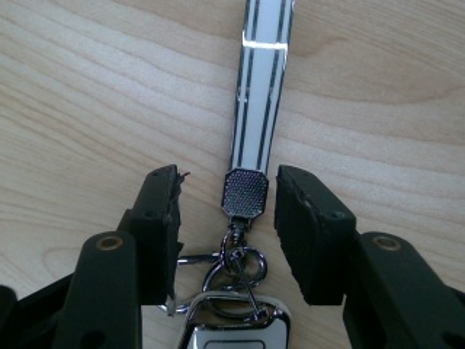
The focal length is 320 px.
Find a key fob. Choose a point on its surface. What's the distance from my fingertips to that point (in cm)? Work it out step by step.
Where the fingertips would meet: pixel (227, 198), depth: about 11.2 cm
Key fob: pixel (221, 327), depth: about 10.4 cm
Forward = object depth - fingertip depth = 10.4 - 11.2 = -0.8 cm
Right of the fingertips: about -0.3 cm
Down from the fingertips: about 4.2 cm
Distance = sqrt(forward^2 + right^2 + down^2) = sqrt((-0.8)^2 + (-0.3)^2 + 4.2^2) = 4.3 cm
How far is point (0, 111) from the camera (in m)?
0.134
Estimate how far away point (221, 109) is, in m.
0.127
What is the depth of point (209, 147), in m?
0.127
